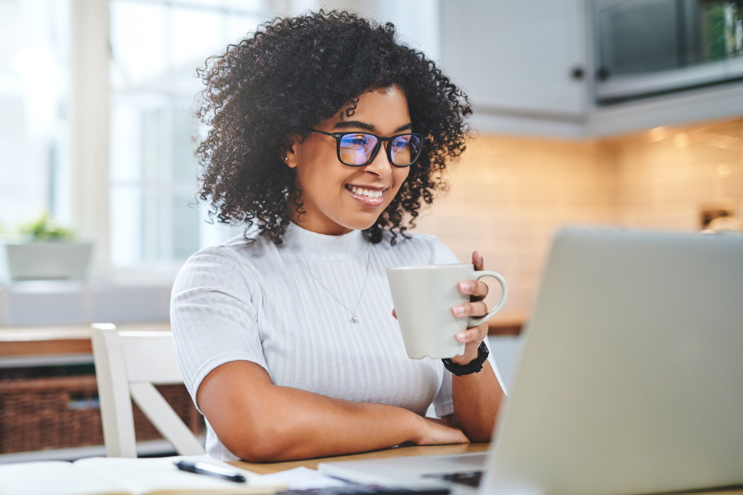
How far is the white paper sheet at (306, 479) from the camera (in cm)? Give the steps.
Opposite edges: (265, 474), (347, 484)
Actual size across the line of sight ≈ 8.5 cm
Size in the image = √((347 − 265)² + (484 − 474)²) = 83 px
Focal length ≈ 700 px
Depth = focal length × actual size / size in the image = 700 × 8.5 / 83 = 71.7 cm
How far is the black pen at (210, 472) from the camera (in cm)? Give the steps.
Opposite edges: (174, 462), (245, 478)
Actual size across the line of sight ≈ 7.0 cm
Size in the image = √((245 − 174)² + (478 − 462)²) = 73 px
Depth = focal length × actual size / size in the image = 700 × 7.0 / 73 = 67.1 cm
